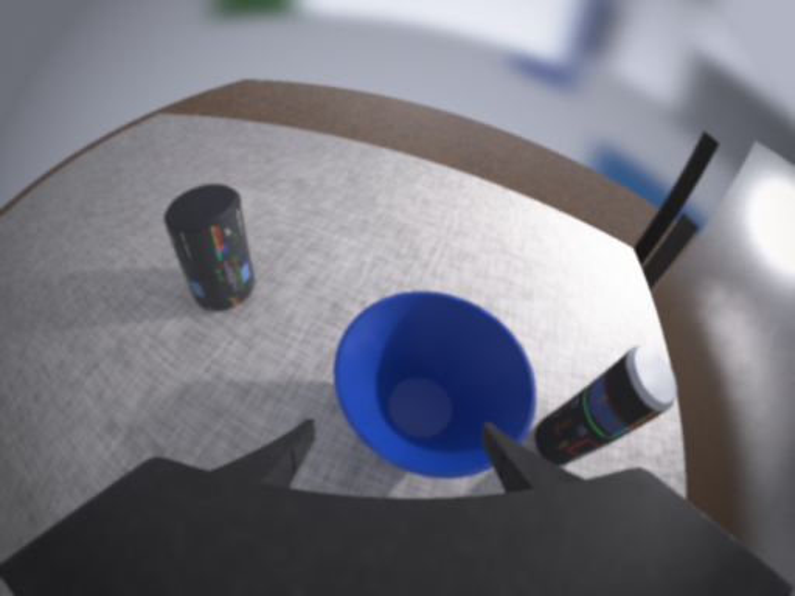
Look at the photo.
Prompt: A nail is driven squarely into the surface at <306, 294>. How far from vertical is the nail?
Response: 0°

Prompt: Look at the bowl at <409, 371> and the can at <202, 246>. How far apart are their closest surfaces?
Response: 13.0 centimetres

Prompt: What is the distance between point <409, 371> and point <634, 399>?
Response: 18.3 centimetres

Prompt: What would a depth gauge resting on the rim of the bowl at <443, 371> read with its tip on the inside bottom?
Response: 6.6 centimetres

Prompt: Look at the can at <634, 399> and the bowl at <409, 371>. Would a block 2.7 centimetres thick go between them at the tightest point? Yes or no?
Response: yes

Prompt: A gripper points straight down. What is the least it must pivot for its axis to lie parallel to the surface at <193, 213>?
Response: 90°

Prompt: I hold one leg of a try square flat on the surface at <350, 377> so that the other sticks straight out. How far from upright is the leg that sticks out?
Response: 58°

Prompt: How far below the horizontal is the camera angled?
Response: 48°

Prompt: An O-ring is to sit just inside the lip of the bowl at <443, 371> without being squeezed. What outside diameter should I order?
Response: 14.0 centimetres

